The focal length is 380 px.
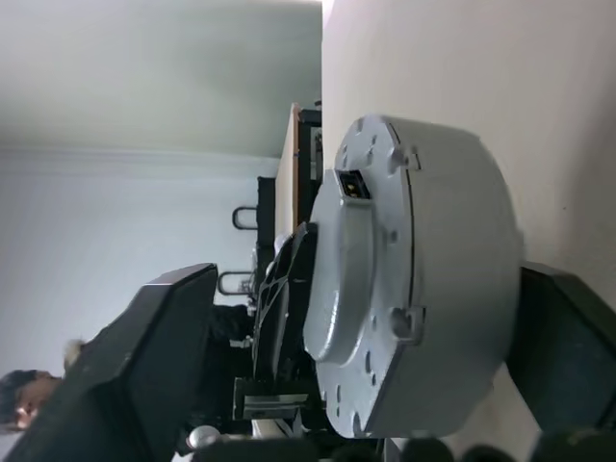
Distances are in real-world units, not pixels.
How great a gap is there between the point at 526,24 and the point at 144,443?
0.611 feet

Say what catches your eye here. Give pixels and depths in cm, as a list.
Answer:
- lid (356, 279): 9.2 cm

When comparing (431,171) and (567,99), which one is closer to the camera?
(431,171)

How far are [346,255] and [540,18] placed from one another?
5.05 inches

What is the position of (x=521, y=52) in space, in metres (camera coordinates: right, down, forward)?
(0.089, -0.073, 0.153)

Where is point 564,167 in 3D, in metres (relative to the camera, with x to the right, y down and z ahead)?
(0.093, -0.023, 0.134)

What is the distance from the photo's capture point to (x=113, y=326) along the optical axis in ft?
0.199

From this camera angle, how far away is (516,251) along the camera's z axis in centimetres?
8.5

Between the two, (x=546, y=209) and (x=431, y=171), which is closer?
(x=431, y=171)

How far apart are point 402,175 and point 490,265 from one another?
28 mm

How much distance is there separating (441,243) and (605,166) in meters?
0.079

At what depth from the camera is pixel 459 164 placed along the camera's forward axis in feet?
0.290

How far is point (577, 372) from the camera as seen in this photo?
65 mm

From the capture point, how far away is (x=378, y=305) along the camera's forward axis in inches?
3.49

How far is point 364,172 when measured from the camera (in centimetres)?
9.6

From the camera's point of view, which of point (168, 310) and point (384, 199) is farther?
point (384, 199)

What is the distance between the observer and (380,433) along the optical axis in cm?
9.2

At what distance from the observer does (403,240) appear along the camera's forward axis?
83mm
